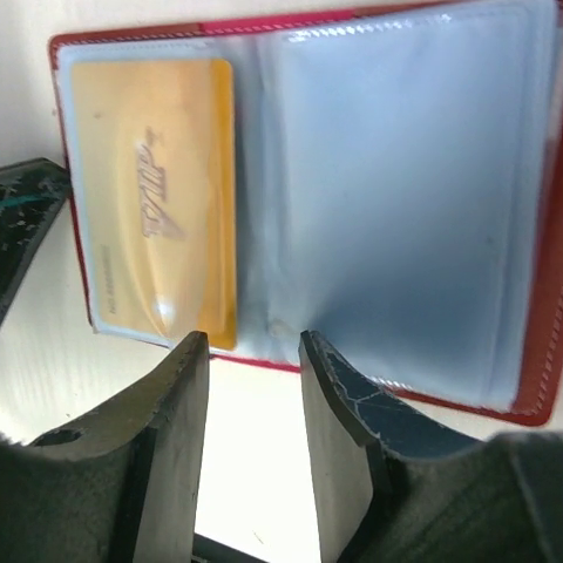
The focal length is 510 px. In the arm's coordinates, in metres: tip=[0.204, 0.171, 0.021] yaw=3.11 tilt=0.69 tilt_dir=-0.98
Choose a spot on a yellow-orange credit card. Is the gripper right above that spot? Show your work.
Yellow-orange credit card: pixel (153, 104)
Going straight down, the gripper lands at: (270, 324)
Gap right in the image ≈ -0.035 m
Gap up in the image ≈ 0.065 m
Image right, in the arm's axes = (cos(yaw), sin(yaw)) = (cos(3.11), sin(3.11)) = (-1.000, 0.032)
Image up, in the arm's axes = (-sin(yaw), cos(yaw)) = (-0.032, -1.000)
Move = gap right × image right + gap up × image up = -0.035 × (-1.000, 0.032) + 0.065 × (-0.032, -1.000) = (0.033, -0.066) m
New position = tip + move = (0.204, 0.171) + (0.033, -0.066) = (0.237, 0.105) m
Distance to move = √(0.033² + (-0.066)²) = 0.074 m
Lined up (within 0.02 m)? 0.074 ≥ 0.02, so no
